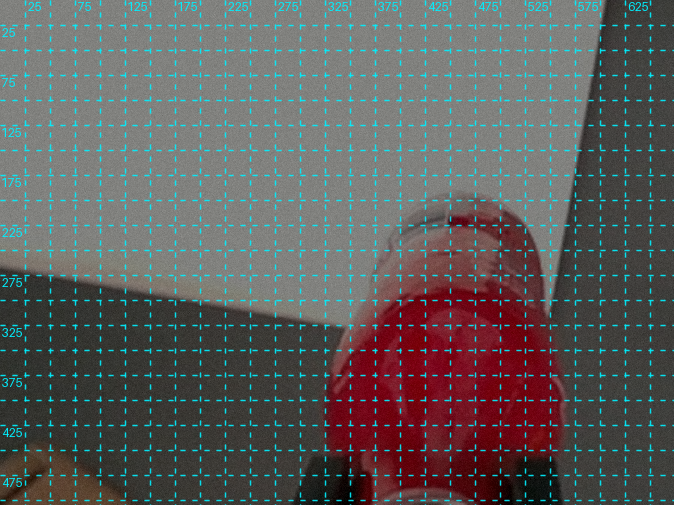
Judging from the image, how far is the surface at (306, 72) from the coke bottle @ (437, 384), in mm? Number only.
396
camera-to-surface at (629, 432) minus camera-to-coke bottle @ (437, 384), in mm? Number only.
383
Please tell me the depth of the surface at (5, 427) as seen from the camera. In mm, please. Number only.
613
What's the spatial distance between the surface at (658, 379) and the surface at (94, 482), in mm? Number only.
351
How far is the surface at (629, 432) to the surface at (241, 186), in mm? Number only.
278
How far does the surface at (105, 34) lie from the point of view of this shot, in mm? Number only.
555
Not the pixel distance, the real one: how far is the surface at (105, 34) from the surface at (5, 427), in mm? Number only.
253
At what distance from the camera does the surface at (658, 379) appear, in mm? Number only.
541
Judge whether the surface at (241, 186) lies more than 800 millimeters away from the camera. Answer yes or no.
no
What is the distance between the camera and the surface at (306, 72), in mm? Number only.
539
